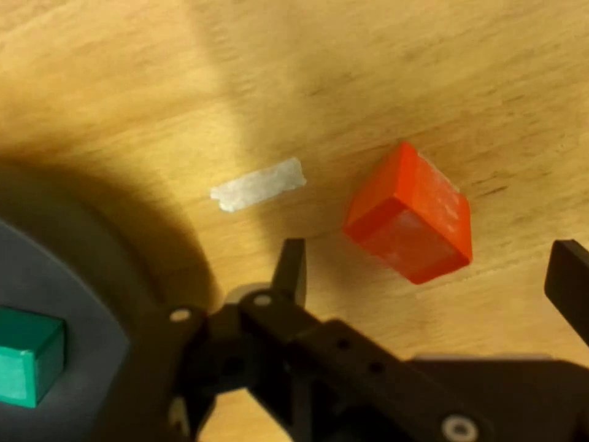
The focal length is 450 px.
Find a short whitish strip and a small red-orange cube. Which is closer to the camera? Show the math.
Short whitish strip: pixel (258, 183), depth: about 19.3 cm
Small red-orange cube: pixel (410, 221), depth: about 15.0 cm
Compare the depths: 15.0 < 19.3
Closer: small red-orange cube
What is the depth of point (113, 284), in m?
0.161
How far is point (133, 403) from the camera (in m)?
0.080
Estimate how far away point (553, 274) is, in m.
0.159
